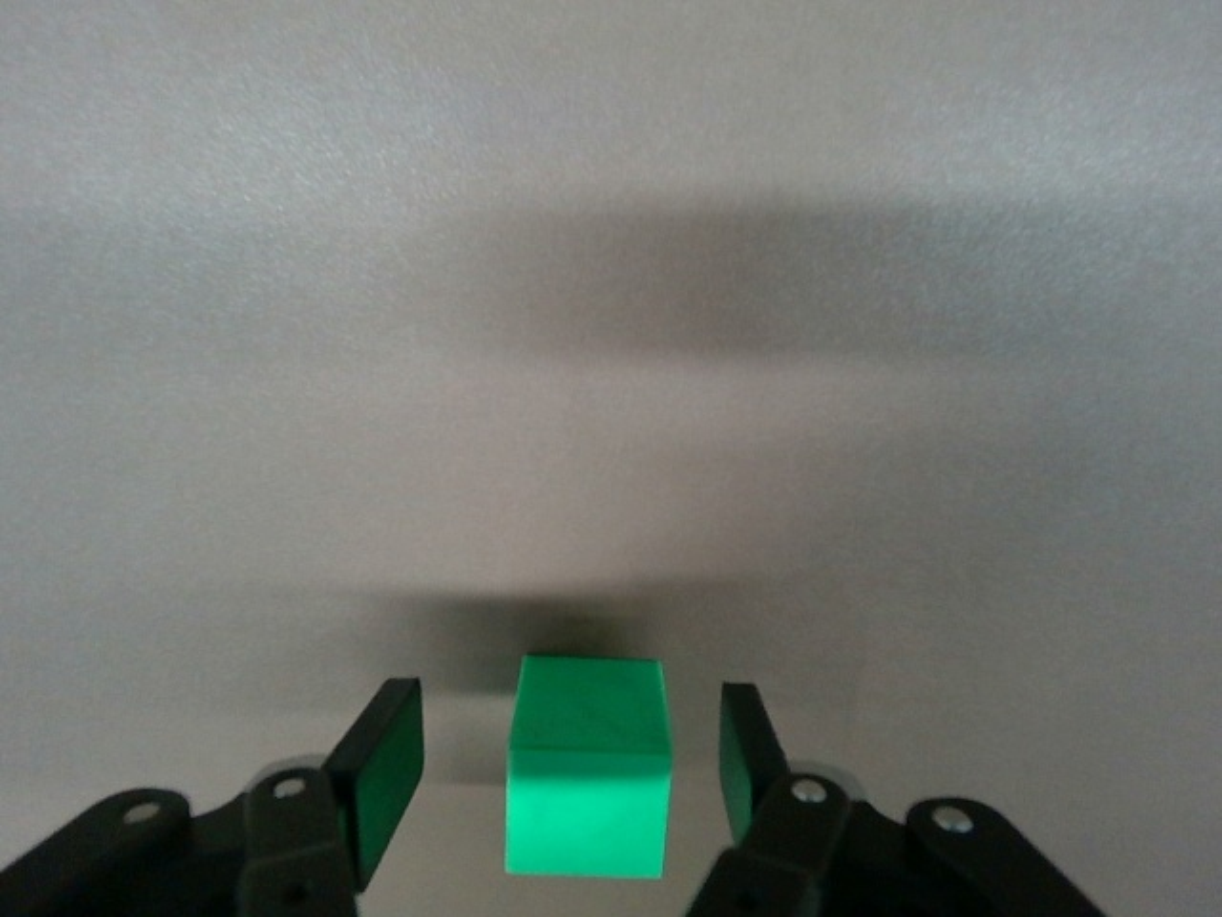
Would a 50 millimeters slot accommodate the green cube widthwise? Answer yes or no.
yes
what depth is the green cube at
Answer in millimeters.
145
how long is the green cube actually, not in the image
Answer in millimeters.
46
